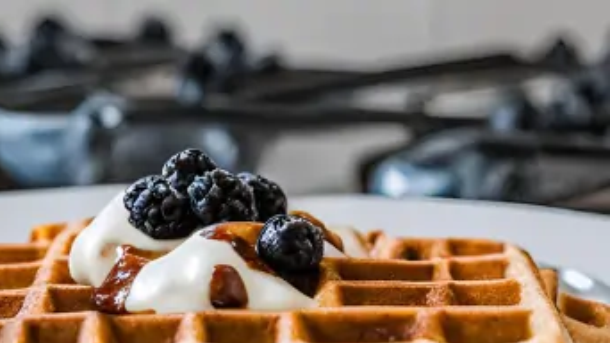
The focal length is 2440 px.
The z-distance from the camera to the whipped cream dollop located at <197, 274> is 49.3 cm.
